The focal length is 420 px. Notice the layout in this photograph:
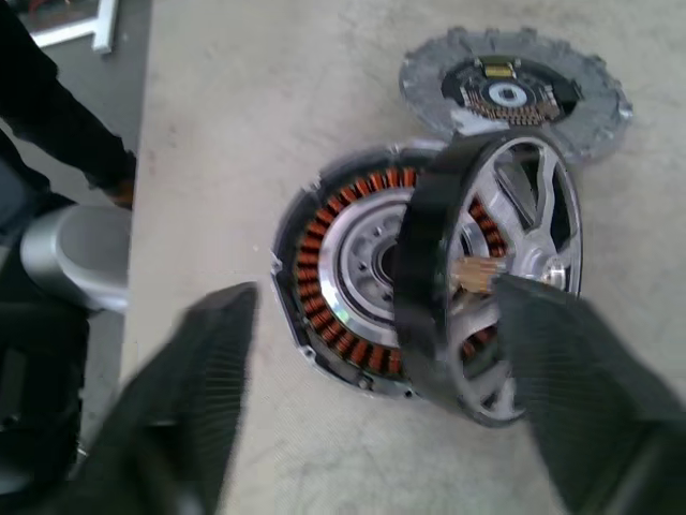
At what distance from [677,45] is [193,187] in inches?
9.59

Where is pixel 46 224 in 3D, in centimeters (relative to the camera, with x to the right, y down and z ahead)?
(-22.4, -2.4, 32.7)

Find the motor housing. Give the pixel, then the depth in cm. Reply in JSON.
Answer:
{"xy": [344, 268], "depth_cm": 15.8}

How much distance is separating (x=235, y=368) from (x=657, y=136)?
0.20 meters

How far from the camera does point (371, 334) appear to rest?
5.92 inches

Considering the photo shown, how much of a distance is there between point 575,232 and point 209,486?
0.439ft

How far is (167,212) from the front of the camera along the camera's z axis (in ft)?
0.71

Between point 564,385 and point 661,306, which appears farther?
point 661,306

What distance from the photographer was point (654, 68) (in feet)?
0.64

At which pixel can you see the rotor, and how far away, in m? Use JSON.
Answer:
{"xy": [427, 258], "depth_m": 0.101}

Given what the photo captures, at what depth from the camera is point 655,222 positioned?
0.17 m

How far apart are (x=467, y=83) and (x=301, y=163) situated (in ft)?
0.29

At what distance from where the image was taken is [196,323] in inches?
3.12

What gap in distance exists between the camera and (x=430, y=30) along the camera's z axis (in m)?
0.23

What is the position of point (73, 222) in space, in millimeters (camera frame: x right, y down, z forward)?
(-206, -26, 332)

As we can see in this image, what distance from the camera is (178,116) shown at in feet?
0.79

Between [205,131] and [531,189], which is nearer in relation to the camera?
[531,189]

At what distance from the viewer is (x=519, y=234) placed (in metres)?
0.13

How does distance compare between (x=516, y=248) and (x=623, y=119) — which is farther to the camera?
(x=623, y=119)
